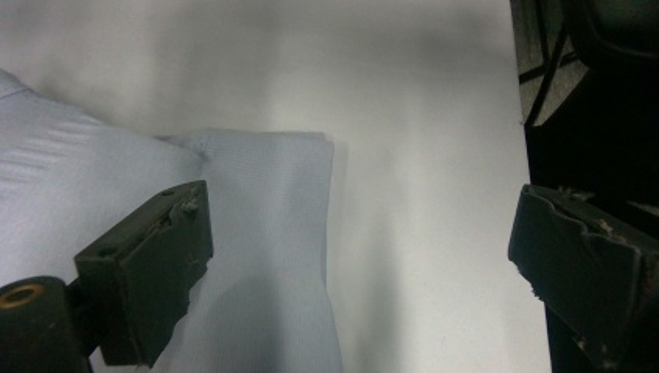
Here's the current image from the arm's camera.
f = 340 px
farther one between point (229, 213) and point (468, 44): Point (468, 44)
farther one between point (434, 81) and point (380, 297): Point (434, 81)
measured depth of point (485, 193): 17.0 centimetres
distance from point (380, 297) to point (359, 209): 4.2 centimetres
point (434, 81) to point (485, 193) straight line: 6.6 centimetres
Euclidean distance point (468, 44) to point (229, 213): 15.9 centimetres
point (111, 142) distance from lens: 15.6 centimetres
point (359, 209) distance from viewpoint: 16.6 centimetres
